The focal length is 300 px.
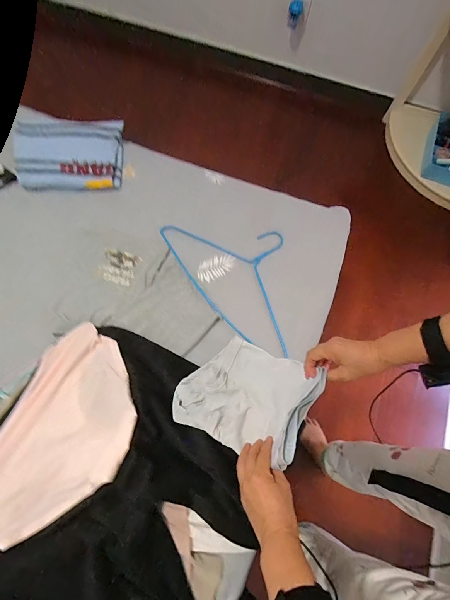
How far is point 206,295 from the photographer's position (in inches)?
25.63

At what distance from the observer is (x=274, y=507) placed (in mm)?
376

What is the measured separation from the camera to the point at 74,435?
53.4cm

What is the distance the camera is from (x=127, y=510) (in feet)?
1.64

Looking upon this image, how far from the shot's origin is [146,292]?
2.183 ft

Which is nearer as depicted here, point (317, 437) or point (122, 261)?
point (122, 261)

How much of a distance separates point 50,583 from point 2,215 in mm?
750

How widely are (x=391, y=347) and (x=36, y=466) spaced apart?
607mm

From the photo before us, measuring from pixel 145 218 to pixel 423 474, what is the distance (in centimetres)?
77.2

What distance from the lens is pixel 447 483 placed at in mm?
460

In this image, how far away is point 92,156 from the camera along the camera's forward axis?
739 mm

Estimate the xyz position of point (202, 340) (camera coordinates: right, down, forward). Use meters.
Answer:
(-0.047, 0.084, 0.627)

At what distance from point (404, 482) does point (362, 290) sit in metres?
1.30

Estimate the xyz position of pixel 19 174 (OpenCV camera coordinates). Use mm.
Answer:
(-495, -302, 722)

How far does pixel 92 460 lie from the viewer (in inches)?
20.59

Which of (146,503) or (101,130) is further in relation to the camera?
(101,130)

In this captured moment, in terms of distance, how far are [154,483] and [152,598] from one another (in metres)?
0.17

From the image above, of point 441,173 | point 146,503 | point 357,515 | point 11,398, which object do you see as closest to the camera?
point 146,503

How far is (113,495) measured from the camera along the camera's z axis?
19.70 inches

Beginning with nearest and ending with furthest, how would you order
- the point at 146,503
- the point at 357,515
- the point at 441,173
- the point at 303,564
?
1. the point at 303,564
2. the point at 146,503
3. the point at 357,515
4. the point at 441,173

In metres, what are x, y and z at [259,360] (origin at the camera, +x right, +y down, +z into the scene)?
(0.068, 0.120, 0.592)

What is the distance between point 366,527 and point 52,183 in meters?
1.27

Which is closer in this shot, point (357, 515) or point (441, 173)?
point (357, 515)
